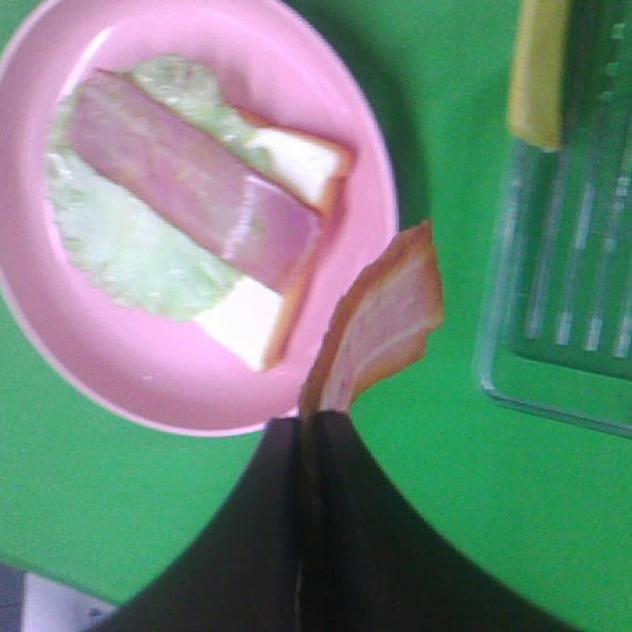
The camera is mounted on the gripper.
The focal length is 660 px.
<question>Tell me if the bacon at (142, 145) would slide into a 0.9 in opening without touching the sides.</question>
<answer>no</answer>
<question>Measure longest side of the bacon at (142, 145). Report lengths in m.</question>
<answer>0.128 m</answer>
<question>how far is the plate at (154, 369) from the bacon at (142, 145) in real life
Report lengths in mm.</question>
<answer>112 mm</answer>
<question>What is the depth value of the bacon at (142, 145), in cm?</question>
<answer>28.9 cm</answer>
